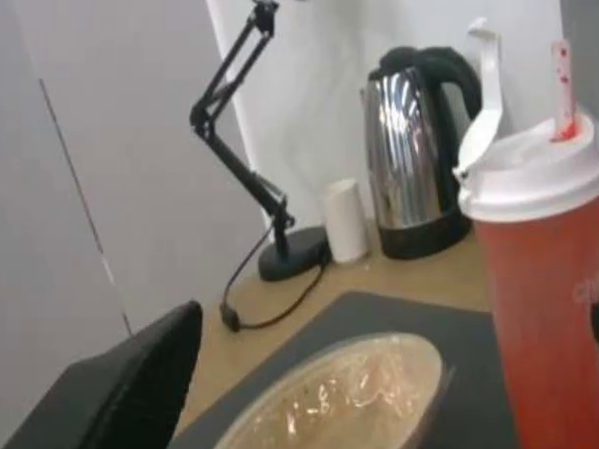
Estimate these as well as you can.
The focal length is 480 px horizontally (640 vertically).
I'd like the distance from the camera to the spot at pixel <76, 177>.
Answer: Roughly 118.7 cm from the viewpoint.
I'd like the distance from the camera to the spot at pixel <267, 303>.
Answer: Roughly 81.9 cm from the viewpoint.
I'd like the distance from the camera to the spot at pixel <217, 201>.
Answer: Roughly 131.4 cm from the viewpoint.
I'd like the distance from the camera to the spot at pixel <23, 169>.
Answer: Roughly 114.6 cm from the viewpoint.
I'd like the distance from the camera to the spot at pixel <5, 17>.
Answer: Roughly 111.3 cm from the viewpoint.
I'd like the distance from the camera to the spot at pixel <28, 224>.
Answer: Roughly 115.6 cm from the viewpoint.
